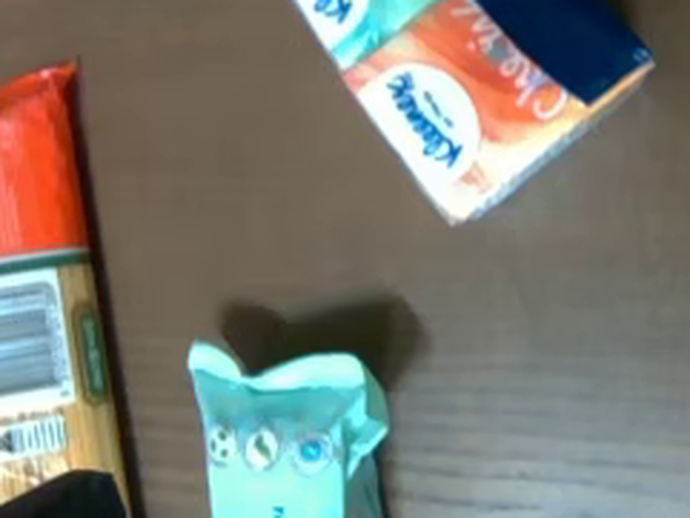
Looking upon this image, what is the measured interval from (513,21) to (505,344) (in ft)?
0.37

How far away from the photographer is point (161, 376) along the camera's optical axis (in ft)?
1.15

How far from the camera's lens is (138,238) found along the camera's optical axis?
0.35 meters

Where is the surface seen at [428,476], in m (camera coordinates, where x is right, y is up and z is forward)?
(0.029, -0.073, 0.322)

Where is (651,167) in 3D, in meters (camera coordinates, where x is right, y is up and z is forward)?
(0.101, 0.030, 0.296)

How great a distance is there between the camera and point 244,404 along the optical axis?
30.3cm

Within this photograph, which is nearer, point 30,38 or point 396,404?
point 396,404

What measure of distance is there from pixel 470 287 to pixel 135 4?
0.513 feet

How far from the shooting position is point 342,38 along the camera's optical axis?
268 millimetres

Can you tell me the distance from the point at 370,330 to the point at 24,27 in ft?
0.55

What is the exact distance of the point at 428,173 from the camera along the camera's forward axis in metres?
0.27

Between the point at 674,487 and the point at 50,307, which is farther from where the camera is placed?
the point at 50,307

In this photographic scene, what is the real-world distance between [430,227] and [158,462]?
12.5cm

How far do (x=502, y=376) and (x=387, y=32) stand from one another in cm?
12.2

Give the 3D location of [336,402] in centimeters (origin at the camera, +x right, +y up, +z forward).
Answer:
(-0.1, -4.2, 28.9)

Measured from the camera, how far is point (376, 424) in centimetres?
28.7

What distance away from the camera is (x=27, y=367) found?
335 millimetres

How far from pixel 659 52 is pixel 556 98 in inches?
2.60

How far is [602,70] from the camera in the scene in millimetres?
251

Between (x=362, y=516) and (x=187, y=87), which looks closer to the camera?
(x=362, y=516)

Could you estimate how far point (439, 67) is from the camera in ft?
0.85
